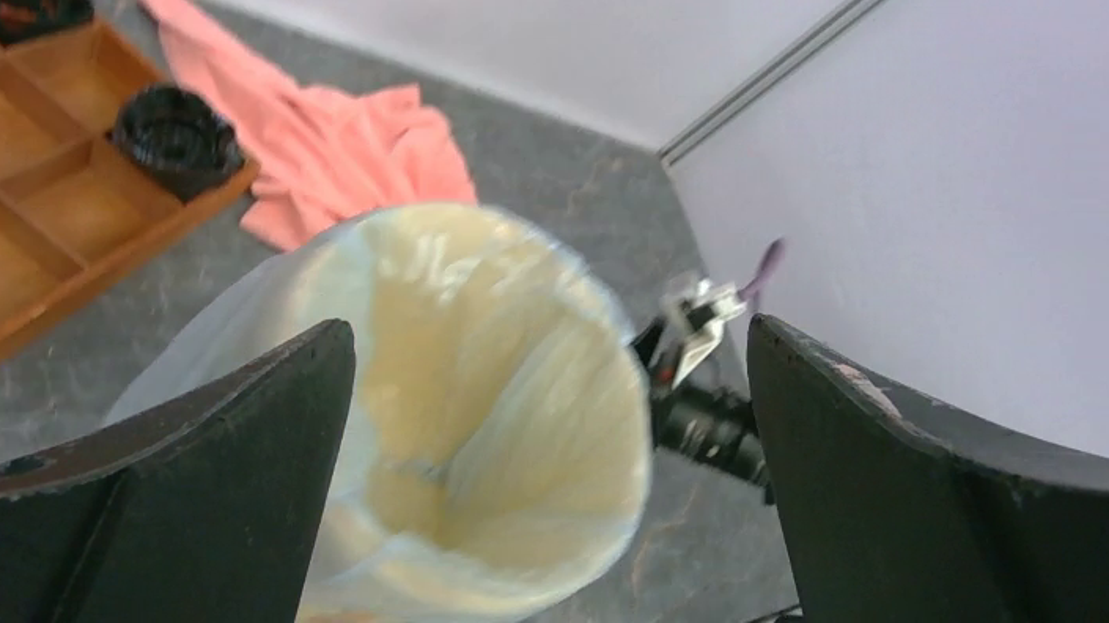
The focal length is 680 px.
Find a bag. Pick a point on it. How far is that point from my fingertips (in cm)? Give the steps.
Where the fingertips would meet: at (547, 332), depth ≈ 14.9 cm
Bag: at (508, 389), depth ≈ 49.0 cm
Ahead = object depth - fingertip depth = 49.0 - 14.9 = 34.1 cm
Right of the fingertips ≈ -3.2 cm
Down from the fingertips ≈ 8.4 cm
Straight-line distance = sqrt(ahead^2 + right^2 + down^2) = sqrt(34.1^2 + (-3.2)^2 + 8.4^2) = 35.3 cm
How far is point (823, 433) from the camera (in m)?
0.106
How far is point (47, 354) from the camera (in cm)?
46.3
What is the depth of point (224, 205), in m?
0.595
